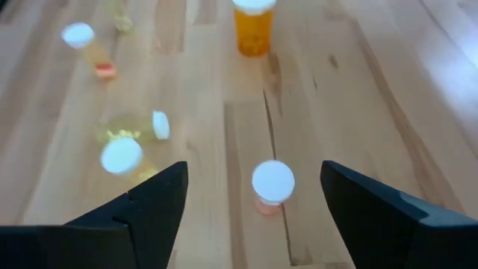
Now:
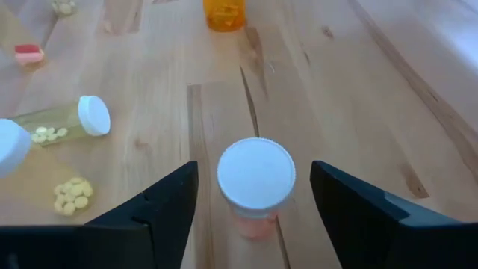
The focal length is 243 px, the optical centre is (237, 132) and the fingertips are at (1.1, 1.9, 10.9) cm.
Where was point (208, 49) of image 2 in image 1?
[238, 72]
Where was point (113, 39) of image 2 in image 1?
[164, 58]
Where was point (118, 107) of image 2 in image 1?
[173, 117]
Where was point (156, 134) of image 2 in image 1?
[201, 139]
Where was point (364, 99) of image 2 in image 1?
[353, 121]
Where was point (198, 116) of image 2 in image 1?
[231, 128]
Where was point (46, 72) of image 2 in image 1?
[118, 84]
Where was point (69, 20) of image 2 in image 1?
[129, 38]
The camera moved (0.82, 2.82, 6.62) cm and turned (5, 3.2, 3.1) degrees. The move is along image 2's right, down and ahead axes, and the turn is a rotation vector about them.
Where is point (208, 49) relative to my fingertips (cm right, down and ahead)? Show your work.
In image 1: (238, 72)
Lens distortion: small
With the camera's turn undone = (238, 72) rotated by (-5, -3.2, -3.1) degrees = (222, 94)
Parallax in y = 94 - 49 = 45 px
Pixels from centre = 94 - 132 = -38 px
Depth = (focal length · move down - pixels from centre · move ahead) / parallax = (243 · 2.82 - (-38) · 6.62) / 45 = (685.26 - (-251.56)) / 45 = 936.82 / 45 = 20.8 cm
Right of the camera = (x - centre x) · depth / focal length = (208 - 237) · 20.8 / 243 = -2.5 cm
Down from the camera = (y - centre y) · depth / focal length = (49 - 132) · 20.8 / 243 = -7.1 cm
From the fingertips = (right, down, depth) - fingertips = (-2.5, -7.1, 20.8) - (1.1, 1.9, 10.9) = (-3.6, -9.0, 9.9) cm
Between the fingers? no
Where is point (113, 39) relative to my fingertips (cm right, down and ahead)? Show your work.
In image 1: (164, 58)
Lens distortion: small
With the camera's turn undone = (164, 58) rotated by (-5, -3.2, -3.1) degrees = (147, 84)
Parallax in y = 84 - 39 = 45 px
Pixels from centre = 84 - 132 = -48 px
Depth = (focal length · move down - pixels from centre · move ahead) / parallax = (243 · 2.82 - (-48) · 6.62) / 45 = (685.26 - (-317.76)) / 45 = 1003.02 / 45 = 22.3 cm
Right of the camera ≈ -11.6 cm
Down from the camera ≈ -8.5 cm
From the fingertips = (right, down, depth) - fingertips = (-11.6, -8.5, 22.3) - (1.1, 1.9, 10.9) = (-12.7, -10.4, 11.4) cm
Between the fingers? no
